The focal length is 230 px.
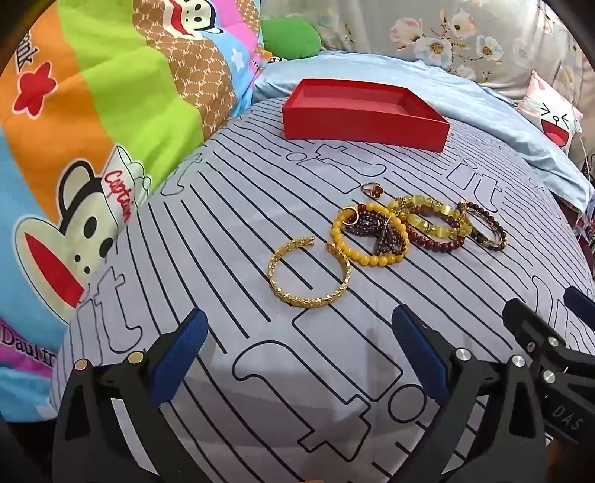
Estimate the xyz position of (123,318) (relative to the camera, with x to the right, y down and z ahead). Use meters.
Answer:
(-0.145, 0.064, 0.142)

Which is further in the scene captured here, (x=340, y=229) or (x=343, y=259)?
(x=340, y=229)

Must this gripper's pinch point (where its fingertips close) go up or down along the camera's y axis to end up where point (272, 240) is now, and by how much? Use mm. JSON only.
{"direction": "up", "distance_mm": 36}

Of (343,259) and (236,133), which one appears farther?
(236,133)

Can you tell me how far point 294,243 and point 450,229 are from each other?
0.478ft

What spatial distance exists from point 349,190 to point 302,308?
5.19 inches

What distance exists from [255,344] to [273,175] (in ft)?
0.588

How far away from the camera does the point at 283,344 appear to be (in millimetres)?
134

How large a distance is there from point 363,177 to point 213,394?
0.790 feet

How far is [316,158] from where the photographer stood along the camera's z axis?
0.875 ft

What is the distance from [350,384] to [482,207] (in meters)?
0.240

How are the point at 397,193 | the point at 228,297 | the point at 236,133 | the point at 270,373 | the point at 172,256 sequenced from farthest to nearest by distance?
the point at 236,133 > the point at 397,193 > the point at 172,256 > the point at 228,297 > the point at 270,373

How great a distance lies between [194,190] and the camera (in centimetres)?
24.1

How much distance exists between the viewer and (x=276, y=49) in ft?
2.447

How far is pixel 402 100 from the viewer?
0.408 metres

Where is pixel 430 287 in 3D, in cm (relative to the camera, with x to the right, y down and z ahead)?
(10.1, 3.5, 15.1)

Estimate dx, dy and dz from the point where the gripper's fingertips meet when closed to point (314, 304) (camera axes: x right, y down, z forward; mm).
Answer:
(12, 7, 18)

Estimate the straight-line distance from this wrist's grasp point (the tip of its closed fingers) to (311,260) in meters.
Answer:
0.050

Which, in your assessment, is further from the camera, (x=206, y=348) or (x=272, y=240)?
(x=272, y=240)

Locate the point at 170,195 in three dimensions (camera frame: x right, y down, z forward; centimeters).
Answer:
(-15.1, -5.5, 23.9)

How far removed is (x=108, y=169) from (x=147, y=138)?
7.3cm

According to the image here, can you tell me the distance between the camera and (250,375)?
120 millimetres

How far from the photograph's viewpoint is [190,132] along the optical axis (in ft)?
0.987

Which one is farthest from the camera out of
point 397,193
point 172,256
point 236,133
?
point 236,133

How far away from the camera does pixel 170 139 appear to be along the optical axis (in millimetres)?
278

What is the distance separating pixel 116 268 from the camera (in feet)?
0.575

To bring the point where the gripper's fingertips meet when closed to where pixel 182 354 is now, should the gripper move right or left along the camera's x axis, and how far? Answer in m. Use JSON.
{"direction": "left", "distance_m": 0.052}
